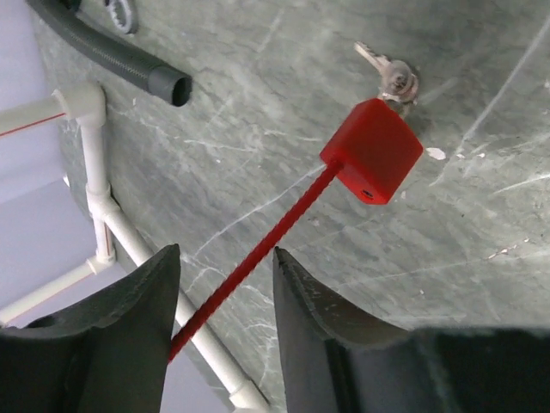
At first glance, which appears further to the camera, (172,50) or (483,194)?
(172,50)

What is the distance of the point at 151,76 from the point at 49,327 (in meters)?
0.243

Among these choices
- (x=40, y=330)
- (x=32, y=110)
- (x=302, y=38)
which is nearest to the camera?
(x=40, y=330)

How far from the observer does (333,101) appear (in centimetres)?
19.9

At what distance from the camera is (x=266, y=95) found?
0.230m

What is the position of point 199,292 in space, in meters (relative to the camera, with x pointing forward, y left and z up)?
(0.456, 0.094, -0.107)

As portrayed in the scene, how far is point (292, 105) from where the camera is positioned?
0.716 ft

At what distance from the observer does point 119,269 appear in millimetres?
685

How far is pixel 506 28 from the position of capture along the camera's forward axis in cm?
13.6

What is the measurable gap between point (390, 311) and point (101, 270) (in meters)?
0.588

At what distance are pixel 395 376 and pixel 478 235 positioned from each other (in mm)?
161

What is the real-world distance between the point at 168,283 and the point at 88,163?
1.379 feet

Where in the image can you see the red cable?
(265,241)

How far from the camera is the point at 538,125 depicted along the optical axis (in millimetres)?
142

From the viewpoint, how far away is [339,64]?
18.6cm

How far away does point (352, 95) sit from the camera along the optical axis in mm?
189

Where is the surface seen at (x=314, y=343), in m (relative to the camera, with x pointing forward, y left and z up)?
(0.062, -0.007, -0.023)

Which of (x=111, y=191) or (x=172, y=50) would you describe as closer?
(x=172, y=50)
